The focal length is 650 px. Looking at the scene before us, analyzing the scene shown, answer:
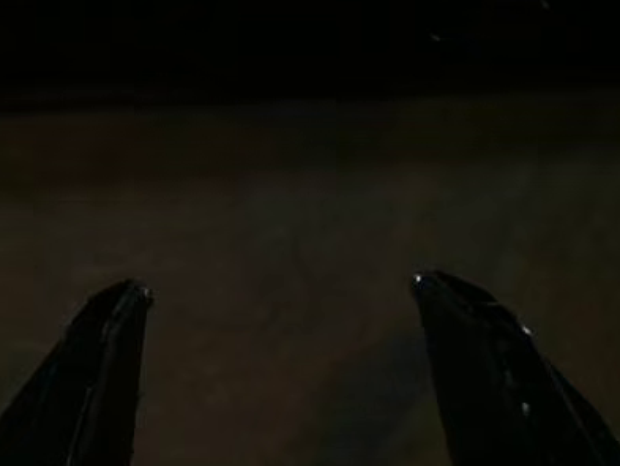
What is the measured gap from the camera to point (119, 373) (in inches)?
3.51

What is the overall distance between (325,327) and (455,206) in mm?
104

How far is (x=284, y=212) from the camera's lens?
1.061 feet

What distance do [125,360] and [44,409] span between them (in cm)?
1.9

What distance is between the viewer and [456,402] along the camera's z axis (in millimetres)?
100

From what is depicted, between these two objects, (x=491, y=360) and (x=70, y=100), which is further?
(x=70, y=100)

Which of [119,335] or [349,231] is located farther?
[349,231]

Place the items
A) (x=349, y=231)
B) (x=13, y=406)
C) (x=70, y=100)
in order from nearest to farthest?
(x=13, y=406) → (x=70, y=100) → (x=349, y=231)

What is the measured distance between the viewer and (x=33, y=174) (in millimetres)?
261

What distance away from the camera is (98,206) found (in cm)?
28.3

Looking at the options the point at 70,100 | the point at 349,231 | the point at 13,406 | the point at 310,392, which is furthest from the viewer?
the point at 310,392

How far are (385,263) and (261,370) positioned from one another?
0.100 meters

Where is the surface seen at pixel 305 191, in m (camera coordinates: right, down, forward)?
(-0.003, -0.021, 0.320)

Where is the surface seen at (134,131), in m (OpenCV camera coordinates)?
(-0.076, -0.044, 0.265)

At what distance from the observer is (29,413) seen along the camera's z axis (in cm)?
7.6

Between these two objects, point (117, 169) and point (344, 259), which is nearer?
point (117, 169)

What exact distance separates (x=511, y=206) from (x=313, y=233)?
124 mm

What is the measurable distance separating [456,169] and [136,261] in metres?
0.175

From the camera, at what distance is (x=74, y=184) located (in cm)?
27.1

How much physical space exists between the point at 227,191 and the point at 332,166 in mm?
54

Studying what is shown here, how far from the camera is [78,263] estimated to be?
0.299 m

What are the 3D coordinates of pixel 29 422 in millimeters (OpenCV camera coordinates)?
(-33, 23, 74)

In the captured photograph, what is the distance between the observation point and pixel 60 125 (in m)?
0.250
